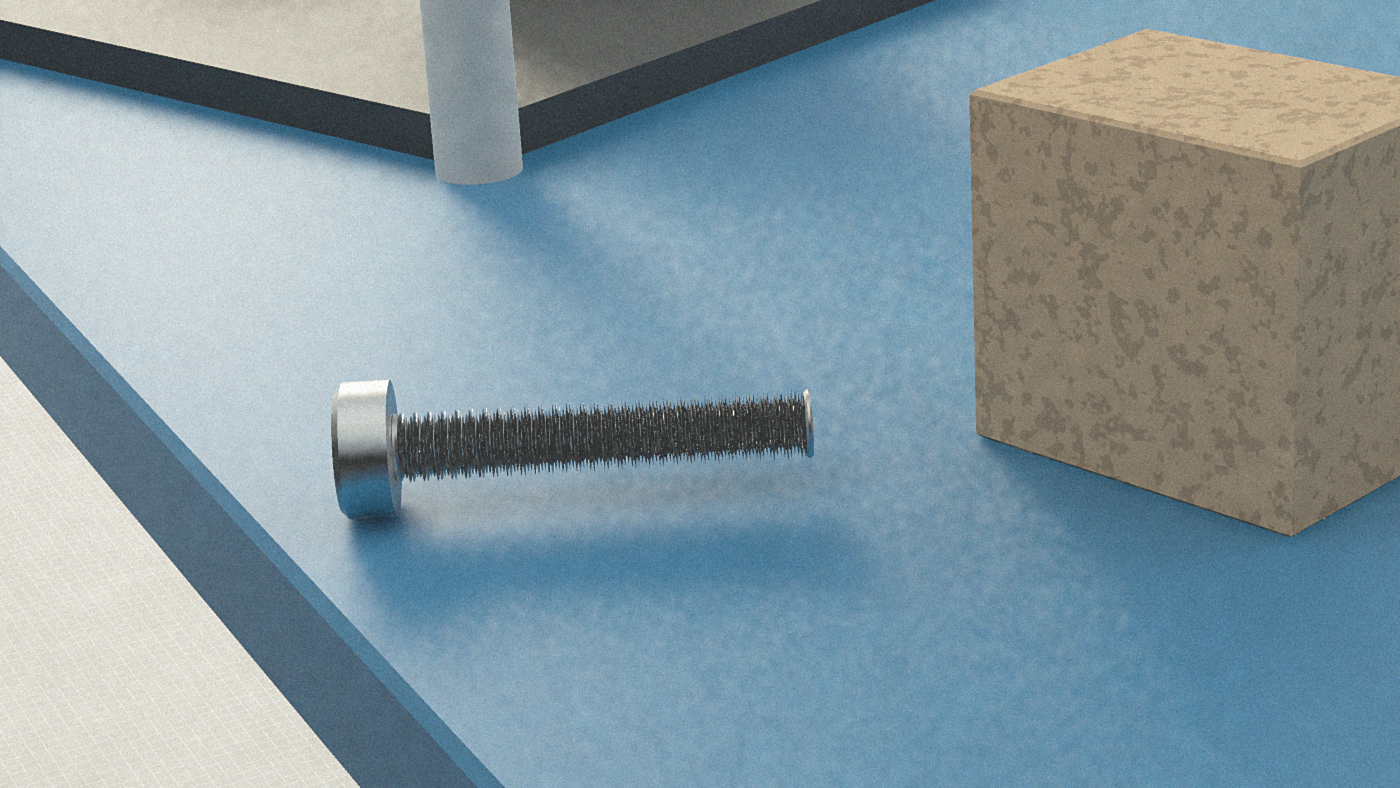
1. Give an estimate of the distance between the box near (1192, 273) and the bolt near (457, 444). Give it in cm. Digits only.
12
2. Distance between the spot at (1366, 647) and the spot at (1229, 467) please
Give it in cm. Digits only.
5
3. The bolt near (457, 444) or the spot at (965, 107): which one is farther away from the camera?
spot at (965, 107)
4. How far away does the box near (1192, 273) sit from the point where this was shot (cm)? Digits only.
46
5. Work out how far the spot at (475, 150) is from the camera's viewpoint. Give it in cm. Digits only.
65
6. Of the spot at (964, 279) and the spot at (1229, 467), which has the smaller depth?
spot at (1229, 467)
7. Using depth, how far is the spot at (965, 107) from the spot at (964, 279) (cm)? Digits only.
12
